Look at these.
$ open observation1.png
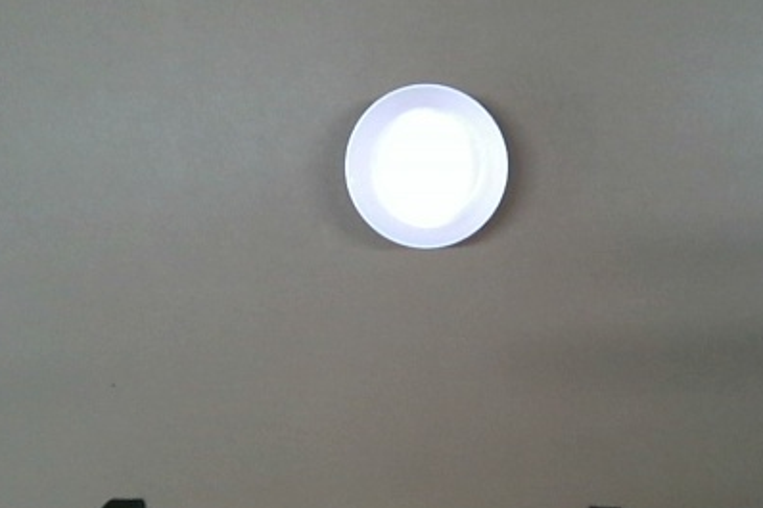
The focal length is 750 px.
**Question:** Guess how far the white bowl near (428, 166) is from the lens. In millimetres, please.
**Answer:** 582

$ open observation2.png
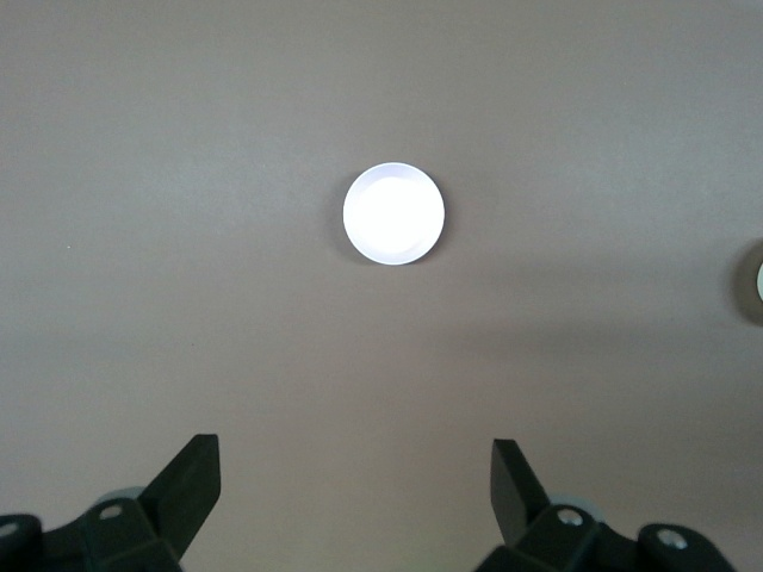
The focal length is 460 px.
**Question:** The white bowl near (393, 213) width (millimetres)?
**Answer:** 125

